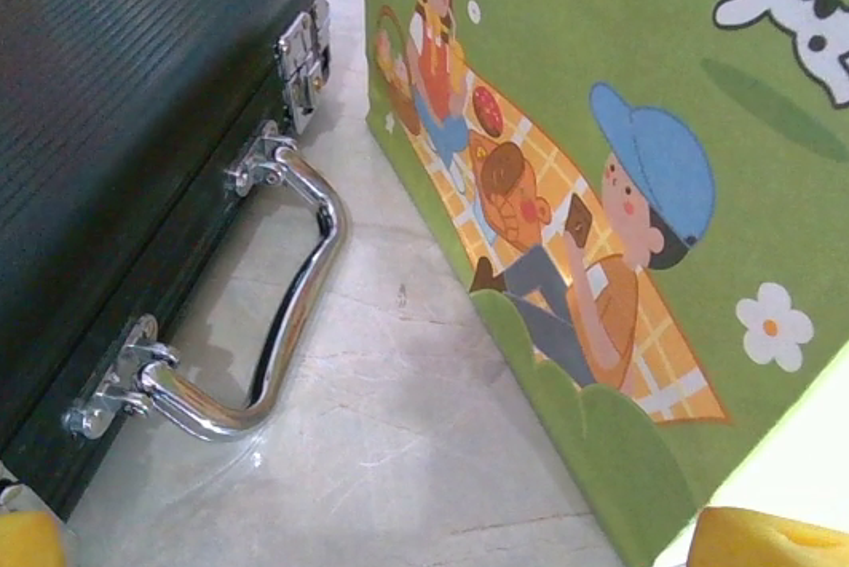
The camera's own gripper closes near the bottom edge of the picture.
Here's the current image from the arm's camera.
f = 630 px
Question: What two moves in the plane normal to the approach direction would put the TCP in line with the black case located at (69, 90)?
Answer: Left 8.8 centimeters and up 5.0 centimeters

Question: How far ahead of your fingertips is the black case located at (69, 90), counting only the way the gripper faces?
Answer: About 12.4 centimeters

